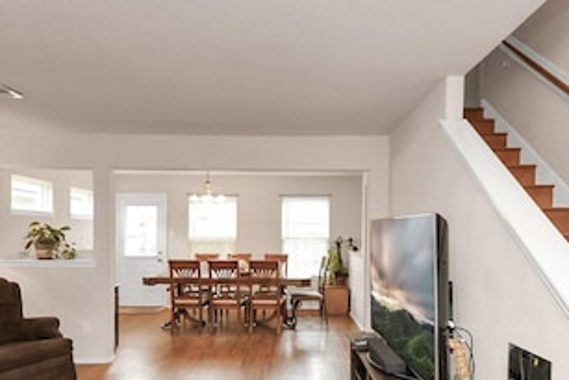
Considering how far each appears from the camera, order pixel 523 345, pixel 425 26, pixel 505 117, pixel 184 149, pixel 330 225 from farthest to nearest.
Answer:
pixel 330 225 → pixel 184 149 → pixel 505 117 → pixel 425 26 → pixel 523 345

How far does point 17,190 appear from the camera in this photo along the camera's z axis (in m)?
6.34

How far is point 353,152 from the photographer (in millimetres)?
5041

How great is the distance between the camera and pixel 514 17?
2.29 m

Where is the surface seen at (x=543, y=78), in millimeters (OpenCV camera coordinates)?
(1785, -745, 3433)

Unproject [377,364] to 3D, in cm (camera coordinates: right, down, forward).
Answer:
(54, 102, 276)

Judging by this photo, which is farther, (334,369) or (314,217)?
(314,217)

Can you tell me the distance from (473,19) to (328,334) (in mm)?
4884

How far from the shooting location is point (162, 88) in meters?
3.42

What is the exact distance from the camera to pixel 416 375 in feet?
8.24

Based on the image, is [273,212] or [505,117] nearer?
[505,117]

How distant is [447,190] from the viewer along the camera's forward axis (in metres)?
2.87

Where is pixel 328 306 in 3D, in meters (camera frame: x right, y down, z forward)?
(0.73, 1.93, 7.84)

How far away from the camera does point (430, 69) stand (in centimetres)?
299

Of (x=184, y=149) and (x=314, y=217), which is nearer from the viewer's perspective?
(x=184, y=149)

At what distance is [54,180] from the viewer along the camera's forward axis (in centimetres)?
701

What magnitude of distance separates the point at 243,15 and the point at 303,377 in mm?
3368

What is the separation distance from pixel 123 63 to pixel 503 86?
9.86ft

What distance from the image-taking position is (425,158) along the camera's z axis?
11.4 feet

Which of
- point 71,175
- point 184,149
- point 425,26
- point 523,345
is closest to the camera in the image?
point 523,345

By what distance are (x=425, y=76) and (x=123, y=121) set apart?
8.74 ft

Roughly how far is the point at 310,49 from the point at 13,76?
6.33 feet

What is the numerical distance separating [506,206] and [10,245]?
5.63 metres
